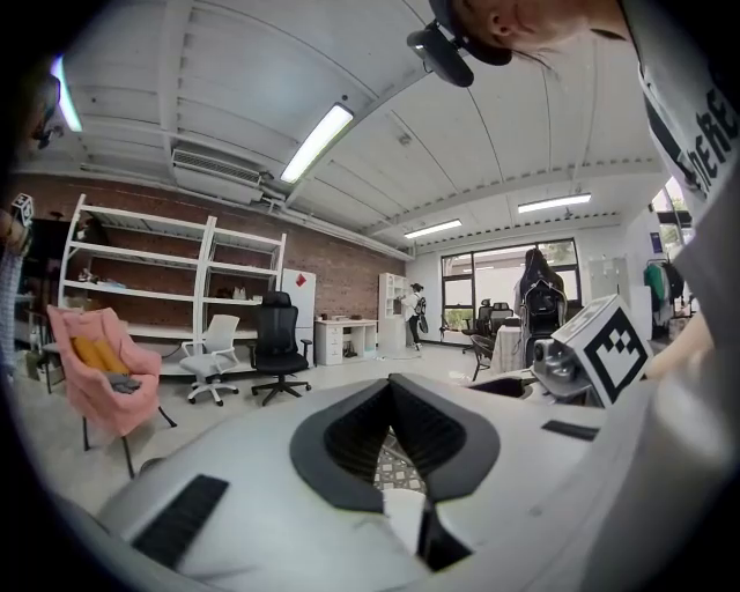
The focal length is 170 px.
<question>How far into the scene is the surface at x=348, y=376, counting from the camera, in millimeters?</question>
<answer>2109 millimeters.</answer>
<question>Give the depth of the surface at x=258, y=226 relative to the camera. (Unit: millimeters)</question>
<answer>2209 millimeters.</answer>
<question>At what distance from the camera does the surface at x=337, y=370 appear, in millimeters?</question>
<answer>2281 millimeters.</answer>
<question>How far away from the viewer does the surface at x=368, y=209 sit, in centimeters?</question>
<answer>290 centimeters.</answer>
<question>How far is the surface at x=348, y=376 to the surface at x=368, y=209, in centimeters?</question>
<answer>268 centimeters.</answer>
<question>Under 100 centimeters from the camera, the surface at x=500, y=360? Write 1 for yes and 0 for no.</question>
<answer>0</answer>
